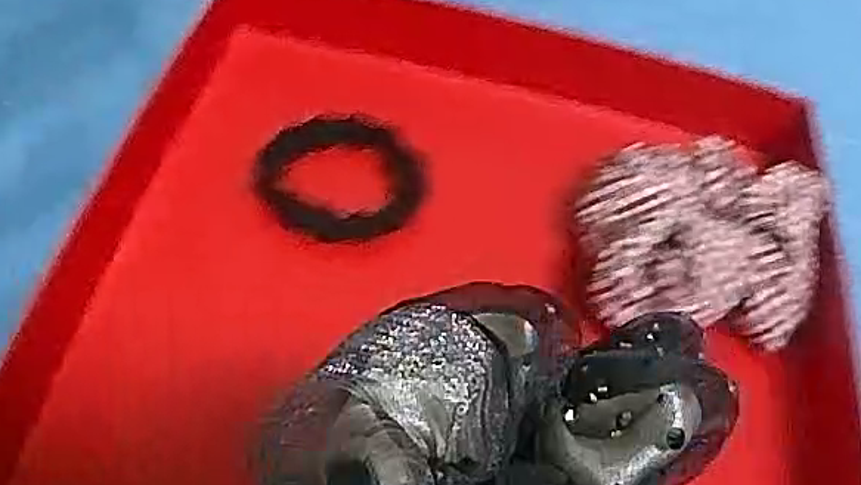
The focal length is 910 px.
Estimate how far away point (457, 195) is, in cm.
31.0
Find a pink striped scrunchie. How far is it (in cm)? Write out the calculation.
Pixel: (702, 228)
Endpoints: (571, 221), (820, 254)
Span in the image = sqrt((820 - 571)^2 + (254 - 221)^2) = 251 px
Actual span: about 8.3 cm
Distance from the camera = focal length * actual span / span in the image = 910 * 8.3 / 251 = 30.1 cm
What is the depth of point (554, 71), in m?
0.34
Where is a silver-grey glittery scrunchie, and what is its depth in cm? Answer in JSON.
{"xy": [445, 392], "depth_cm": 13.0}
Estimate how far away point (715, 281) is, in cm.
27.0
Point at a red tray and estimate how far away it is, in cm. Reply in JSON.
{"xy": [92, 289], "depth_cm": 25.6}
